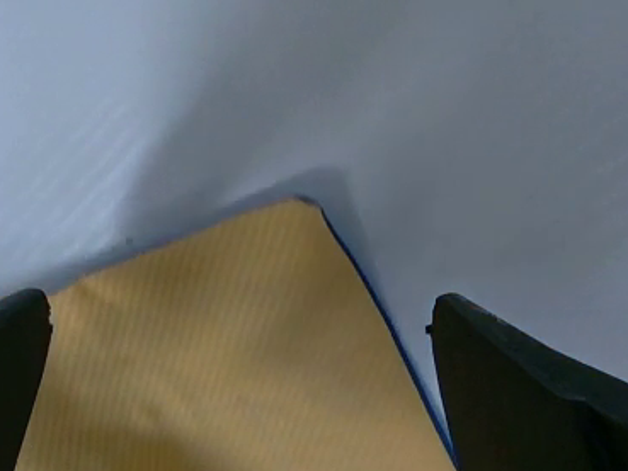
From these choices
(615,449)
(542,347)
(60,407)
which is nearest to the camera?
(615,449)

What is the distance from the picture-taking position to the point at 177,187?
6.48 inches

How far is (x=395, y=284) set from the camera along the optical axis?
0.538 feet

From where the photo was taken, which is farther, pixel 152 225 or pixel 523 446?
pixel 152 225

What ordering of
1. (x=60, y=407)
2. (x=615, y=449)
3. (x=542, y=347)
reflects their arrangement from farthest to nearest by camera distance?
(x=60, y=407) > (x=542, y=347) > (x=615, y=449)

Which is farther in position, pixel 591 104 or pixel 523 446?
pixel 591 104

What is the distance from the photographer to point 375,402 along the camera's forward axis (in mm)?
171

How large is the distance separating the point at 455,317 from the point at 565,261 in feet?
0.123

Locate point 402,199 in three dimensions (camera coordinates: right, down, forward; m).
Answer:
(0.020, -0.008, 0.158)

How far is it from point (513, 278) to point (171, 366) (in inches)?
3.50

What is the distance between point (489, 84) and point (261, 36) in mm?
52

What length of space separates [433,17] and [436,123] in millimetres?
23

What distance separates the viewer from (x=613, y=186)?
15.2 centimetres

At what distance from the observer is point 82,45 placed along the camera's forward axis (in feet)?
0.519

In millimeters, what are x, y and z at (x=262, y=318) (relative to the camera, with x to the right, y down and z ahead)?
(-13, 21, 168)

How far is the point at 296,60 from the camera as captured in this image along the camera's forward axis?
15.3 cm

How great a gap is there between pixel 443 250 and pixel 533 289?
2.3cm

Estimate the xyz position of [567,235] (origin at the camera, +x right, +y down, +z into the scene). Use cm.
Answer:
(5.7, 0.0, 15.6)

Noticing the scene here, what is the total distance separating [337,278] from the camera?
16.4cm

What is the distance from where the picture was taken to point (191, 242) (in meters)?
0.165

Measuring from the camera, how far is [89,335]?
17.0cm

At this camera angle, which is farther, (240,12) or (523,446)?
(240,12)

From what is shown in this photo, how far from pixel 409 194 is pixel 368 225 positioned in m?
0.012
